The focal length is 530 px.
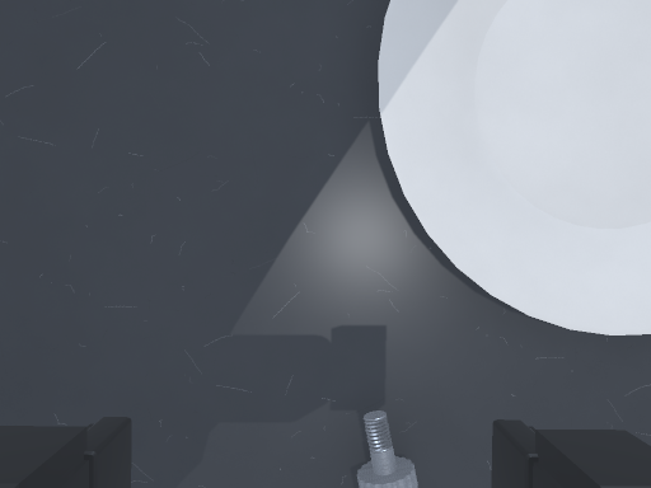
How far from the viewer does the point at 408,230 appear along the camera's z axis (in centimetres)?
27.5

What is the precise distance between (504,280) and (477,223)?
3.1 cm

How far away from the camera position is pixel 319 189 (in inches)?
10.72

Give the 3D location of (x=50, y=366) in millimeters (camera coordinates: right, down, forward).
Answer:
(-139, 62, 267)

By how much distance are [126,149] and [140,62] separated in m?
0.044

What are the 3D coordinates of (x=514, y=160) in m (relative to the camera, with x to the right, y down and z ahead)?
(0.097, -0.043, 0.273)

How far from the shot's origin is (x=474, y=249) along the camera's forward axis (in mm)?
259

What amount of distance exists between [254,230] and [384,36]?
0.114 metres

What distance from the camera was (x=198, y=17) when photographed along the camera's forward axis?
0.267 metres

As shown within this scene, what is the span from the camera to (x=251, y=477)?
27.4cm

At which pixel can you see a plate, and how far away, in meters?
(529, 149), 0.273 meters

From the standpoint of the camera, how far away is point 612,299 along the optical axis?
0.869ft

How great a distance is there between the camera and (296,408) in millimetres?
274

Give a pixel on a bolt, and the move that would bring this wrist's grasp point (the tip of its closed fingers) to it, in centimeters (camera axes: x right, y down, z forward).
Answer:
[383,458], offset (3.1, 5.2, 13.4)

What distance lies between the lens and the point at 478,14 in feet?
0.878

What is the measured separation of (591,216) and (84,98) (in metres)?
0.266
